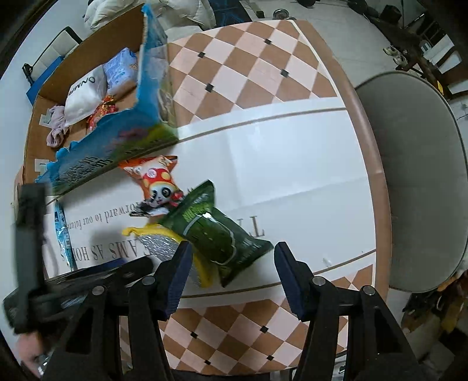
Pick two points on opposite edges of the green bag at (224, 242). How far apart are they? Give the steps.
Actual span ≈ 10.4 cm
Opposite edges: (183, 200), (247, 266)
Span in pixels = √((247 − 183)² + (266 − 200)²) = 92 px
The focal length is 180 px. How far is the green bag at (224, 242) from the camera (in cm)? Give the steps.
Depth = focal length × actual span / span in pixels = 180 × 10.4 / 92 = 20.3 cm
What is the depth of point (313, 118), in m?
0.214
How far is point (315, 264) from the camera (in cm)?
21.5
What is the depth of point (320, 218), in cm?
21.4
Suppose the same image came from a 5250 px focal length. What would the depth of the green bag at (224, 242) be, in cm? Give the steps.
Depth = focal length × actual span / span in pixels = 5250 × 10.4 / 92 = 593.5 cm
